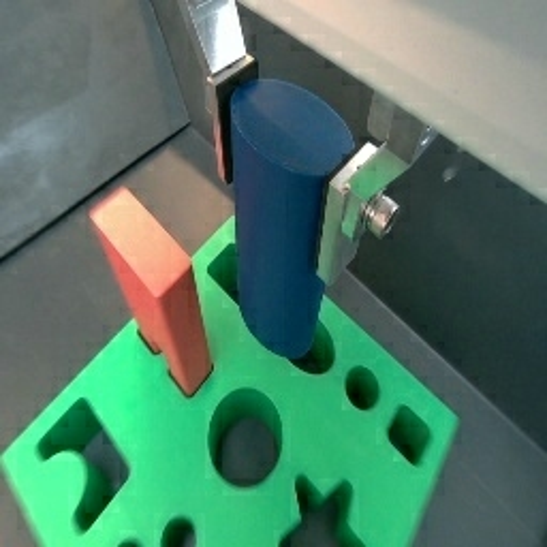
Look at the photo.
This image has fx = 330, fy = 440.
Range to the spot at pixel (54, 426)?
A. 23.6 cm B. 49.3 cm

A. 23.6 cm

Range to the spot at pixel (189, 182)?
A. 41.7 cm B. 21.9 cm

A. 41.7 cm

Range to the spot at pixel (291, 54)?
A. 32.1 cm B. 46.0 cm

A. 32.1 cm

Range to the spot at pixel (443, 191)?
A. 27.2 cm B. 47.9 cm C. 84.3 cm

A. 27.2 cm

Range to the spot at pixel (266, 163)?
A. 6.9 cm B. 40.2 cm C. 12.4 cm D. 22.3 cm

C. 12.4 cm

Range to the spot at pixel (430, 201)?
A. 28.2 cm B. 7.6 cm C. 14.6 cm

A. 28.2 cm

